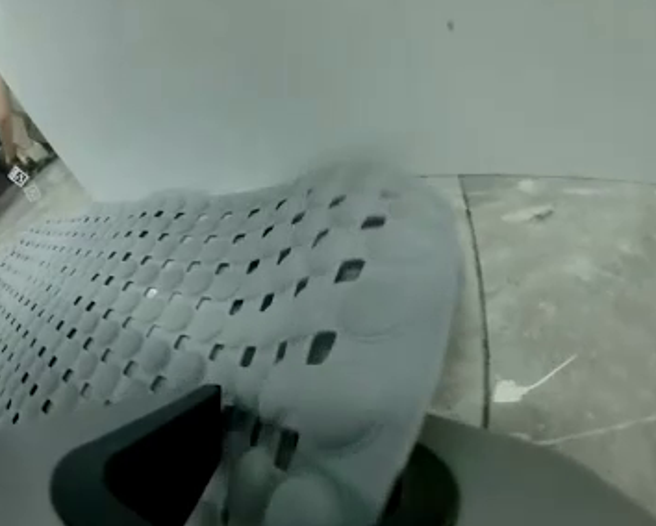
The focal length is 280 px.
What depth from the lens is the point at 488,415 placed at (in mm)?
106

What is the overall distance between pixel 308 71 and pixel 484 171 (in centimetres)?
14.1

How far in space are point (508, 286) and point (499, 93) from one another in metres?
0.115

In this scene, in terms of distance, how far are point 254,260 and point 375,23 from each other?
156 millimetres

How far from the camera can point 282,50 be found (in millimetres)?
152

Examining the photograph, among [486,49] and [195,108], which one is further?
[195,108]

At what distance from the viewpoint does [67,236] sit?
0.274 metres

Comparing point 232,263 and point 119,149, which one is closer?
point 232,263

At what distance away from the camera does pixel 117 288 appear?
0.540 ft

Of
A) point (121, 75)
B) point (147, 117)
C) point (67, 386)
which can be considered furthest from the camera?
point (147, 117)

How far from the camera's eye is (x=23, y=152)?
0.810m

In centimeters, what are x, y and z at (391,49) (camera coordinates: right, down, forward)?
(4.4, -12.5, 14.4)

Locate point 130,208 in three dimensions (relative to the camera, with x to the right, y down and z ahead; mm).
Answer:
(-229, -64, 271)

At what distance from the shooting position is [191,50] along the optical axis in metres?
0.152

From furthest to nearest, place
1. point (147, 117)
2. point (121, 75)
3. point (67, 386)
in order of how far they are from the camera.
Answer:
point (147, 117), point (121, 75), point (67, 386)

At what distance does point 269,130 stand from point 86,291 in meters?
0.201

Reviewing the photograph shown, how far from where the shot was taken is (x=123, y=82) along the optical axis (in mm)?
170

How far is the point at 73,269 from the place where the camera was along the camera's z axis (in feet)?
0.716

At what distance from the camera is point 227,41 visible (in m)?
0.148

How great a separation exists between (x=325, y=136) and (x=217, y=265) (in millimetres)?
121

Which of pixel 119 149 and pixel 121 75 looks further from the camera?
pixel 119 149

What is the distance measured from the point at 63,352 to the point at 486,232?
31.2cm

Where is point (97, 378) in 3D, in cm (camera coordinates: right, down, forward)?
(-13.2, 7.3, 12.4)
